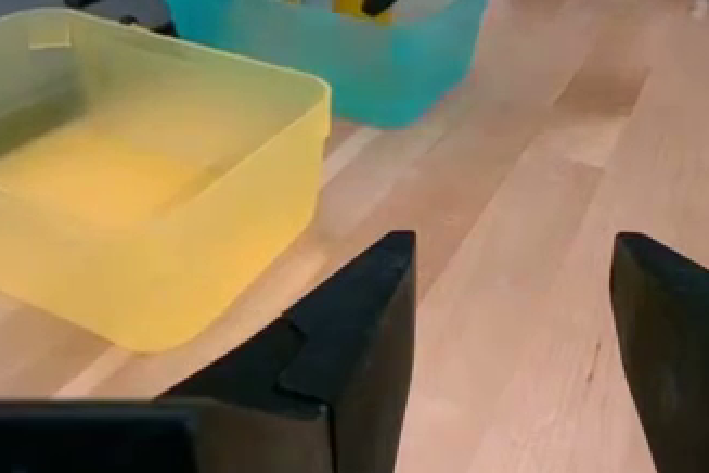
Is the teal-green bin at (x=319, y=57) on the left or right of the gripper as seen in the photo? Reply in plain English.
To bring the tool in line with the teal-green bin at (x=319, y=57), nudge it left.
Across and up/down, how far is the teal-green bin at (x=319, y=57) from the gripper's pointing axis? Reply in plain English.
Aligning the claw with the teal-green bin at (x=319, y=57) in the gripper's own frame takes 8.6 cm left and 3.2 cm down.
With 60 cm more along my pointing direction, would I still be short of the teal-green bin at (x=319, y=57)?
no
